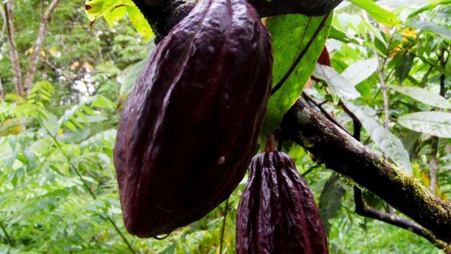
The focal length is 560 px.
I want the one farther from the camera, the large cocoa pod @ (193, 116) or the thin twig @ (117, 230). thin twig
How far off is the thin twig @ (117, 230) from the large cocoa pod @ (193, 116)? Report lengths in cm. Number only. 87.3
